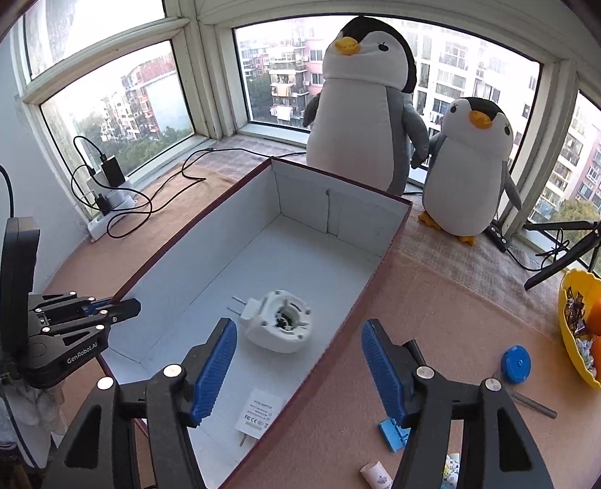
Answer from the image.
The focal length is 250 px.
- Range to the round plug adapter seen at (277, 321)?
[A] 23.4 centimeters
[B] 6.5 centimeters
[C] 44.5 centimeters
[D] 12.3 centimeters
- A
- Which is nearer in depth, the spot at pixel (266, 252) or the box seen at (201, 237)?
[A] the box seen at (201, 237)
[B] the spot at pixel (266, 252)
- A
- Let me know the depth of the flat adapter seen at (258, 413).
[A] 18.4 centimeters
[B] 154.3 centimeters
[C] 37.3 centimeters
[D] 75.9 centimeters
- A
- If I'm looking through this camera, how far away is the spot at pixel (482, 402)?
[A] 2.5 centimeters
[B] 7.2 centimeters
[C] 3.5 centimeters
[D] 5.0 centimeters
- D
